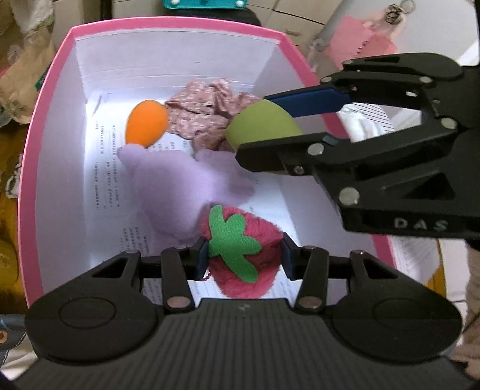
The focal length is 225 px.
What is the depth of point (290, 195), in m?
0.225
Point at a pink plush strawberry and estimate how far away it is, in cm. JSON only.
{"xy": [252, 240], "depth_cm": 13.2}
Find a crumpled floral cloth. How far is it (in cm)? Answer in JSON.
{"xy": [204, 114], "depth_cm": 21.1}
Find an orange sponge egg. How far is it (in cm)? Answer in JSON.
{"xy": [147, 123], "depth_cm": 18.3}
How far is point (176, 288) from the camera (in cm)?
6.9
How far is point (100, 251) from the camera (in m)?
0.155
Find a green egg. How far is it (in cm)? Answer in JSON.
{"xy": [261, 126], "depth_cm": 11.8}
